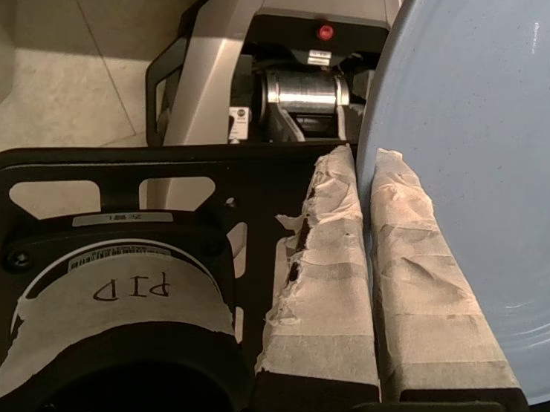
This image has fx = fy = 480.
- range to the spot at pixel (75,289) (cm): 19
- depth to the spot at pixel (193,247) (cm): 23
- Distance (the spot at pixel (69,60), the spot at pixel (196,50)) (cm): 32
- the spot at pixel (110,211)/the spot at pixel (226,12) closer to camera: spot at pixel (110,211)
